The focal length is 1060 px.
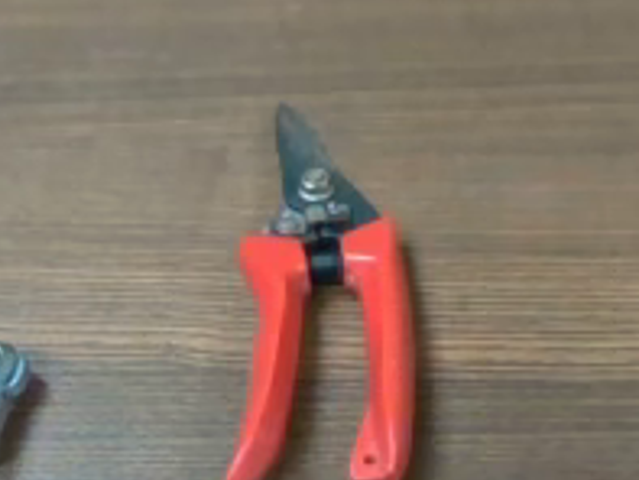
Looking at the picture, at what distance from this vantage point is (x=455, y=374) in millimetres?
311

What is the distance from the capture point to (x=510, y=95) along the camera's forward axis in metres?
0.407

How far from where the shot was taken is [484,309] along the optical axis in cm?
32.8

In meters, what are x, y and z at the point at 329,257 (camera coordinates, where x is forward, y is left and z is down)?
(0.336, -0.004, 0.005)

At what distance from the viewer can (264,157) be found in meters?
0.391

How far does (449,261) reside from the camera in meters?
0.344

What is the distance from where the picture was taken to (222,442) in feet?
0.988

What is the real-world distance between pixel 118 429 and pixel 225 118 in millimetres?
144

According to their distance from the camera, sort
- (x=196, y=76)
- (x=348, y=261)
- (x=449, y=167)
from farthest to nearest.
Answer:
(x=196, y=76) > (x=449, y=167) > (x=348, y=261)

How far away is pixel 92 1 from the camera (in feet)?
1.574

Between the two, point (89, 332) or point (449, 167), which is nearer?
point (89, 332)

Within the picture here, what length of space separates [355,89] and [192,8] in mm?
100

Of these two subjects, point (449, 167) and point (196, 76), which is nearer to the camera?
point (449, 167)

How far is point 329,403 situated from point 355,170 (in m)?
0.104

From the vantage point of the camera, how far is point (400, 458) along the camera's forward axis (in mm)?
280

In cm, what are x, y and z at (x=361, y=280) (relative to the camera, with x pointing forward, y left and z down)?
(32.5, -1.3, 1.2)

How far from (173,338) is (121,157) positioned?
0.310 ft

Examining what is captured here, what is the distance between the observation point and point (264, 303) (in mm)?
323

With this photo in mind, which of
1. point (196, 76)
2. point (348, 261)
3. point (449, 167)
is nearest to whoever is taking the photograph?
point (348, 261)

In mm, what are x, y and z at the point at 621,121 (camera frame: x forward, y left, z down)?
(390, -114, -45)

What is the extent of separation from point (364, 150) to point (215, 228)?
0.065 m

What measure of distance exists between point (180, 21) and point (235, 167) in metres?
0.108
